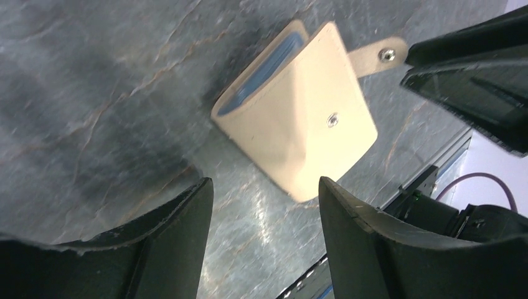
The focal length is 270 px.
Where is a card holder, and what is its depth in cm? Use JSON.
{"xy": [290, 112], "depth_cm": 14.1}
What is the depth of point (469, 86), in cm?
15.0
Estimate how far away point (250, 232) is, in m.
0.197
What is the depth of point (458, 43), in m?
0.161
